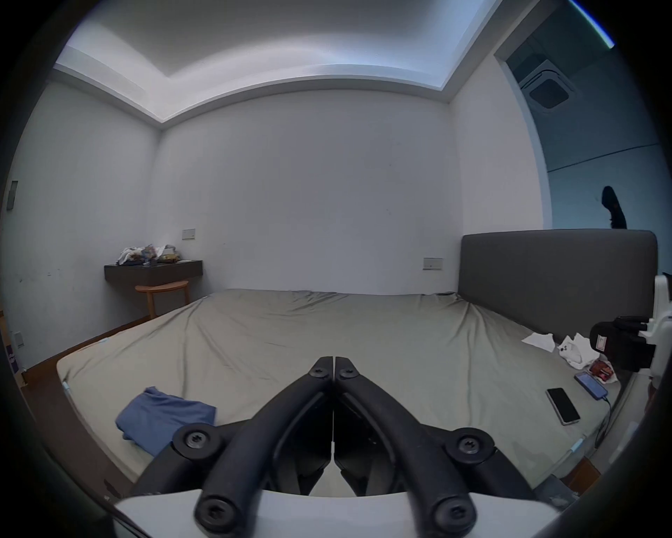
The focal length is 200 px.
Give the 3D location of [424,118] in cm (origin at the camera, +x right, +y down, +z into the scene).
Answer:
(80.2, -137.9, 136.1)

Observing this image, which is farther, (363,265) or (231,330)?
(363,265)

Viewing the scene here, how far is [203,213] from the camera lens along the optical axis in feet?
4.99

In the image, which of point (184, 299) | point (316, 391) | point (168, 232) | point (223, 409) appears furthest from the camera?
point (168, 232)

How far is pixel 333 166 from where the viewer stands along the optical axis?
145.1 cm

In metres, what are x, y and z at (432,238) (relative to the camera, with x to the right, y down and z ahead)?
(0.776, -0.256, 1.482)

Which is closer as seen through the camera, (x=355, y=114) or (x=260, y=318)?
(x=260, y=318)

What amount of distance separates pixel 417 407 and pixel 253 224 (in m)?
1.60

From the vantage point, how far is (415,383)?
47.1cm

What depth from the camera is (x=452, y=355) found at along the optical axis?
592 millimetres

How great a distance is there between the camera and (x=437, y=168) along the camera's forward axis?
1.41 m

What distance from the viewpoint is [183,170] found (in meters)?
1.48

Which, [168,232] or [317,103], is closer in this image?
[317,103]

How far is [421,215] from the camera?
1466 millimetres

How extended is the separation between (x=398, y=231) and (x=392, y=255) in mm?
199

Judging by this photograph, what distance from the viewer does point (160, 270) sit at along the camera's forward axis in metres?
1.08

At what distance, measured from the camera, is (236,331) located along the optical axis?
772 mm

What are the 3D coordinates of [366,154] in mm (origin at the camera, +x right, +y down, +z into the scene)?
(244, -930, 1429)

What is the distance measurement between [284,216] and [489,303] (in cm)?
161.7

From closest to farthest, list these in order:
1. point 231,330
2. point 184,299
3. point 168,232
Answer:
point 231,330
point 184,299
point 168,232

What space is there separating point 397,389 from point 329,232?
1234 millimetres

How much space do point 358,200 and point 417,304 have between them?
2.879ft

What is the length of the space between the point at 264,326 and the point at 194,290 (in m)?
1.28
